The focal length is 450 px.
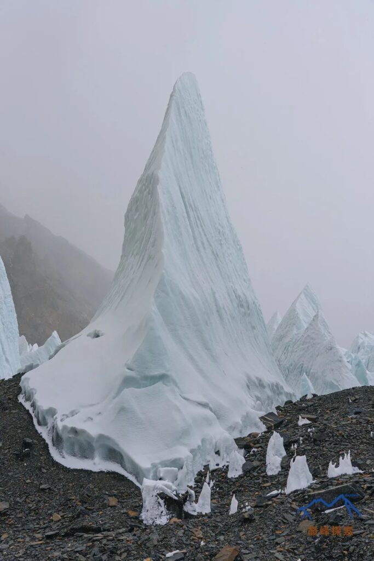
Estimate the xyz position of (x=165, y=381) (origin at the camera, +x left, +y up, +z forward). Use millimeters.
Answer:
(446, -2098, 9383)

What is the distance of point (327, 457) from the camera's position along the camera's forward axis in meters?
7.43

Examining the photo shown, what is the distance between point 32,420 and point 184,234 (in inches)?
245

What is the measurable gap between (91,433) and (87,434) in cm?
10

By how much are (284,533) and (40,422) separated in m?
5.99

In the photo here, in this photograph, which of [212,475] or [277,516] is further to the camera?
[212,475]

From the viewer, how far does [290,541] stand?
4.96 meters

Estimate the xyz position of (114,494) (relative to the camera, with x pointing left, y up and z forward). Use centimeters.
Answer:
(117, -347, 727)

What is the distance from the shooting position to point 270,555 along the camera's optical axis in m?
4.70

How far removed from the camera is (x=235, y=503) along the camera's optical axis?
20.5 feet

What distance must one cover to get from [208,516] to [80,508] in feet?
6.22

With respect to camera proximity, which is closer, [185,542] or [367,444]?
[185,542]

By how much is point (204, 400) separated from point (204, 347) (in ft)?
6.29

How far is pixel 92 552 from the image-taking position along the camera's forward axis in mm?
5121

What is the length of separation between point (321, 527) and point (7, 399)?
8.18 meters

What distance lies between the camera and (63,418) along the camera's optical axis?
890cm

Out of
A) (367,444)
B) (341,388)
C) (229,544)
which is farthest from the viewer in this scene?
(341,388)

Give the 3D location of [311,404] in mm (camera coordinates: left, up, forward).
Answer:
(-3207, -3186, 11594)

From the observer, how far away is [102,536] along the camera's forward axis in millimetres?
5609

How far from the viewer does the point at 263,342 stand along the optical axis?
51.4 feet

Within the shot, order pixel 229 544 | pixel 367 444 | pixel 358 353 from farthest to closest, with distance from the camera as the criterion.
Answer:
pixel 358 353 > pixel 367 444 > pixel 229 544

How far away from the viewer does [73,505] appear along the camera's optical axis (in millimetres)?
6934

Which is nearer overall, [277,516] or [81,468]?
[277,516]
